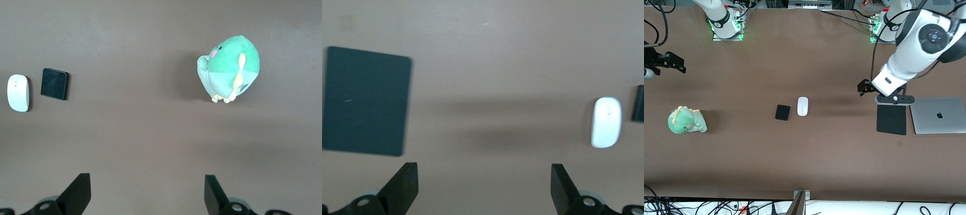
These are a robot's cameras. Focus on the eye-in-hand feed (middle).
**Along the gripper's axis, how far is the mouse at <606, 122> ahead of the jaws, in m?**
Looks like 0.320 metres.

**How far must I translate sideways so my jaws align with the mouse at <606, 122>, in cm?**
Roughly 24.2 centimetres right.

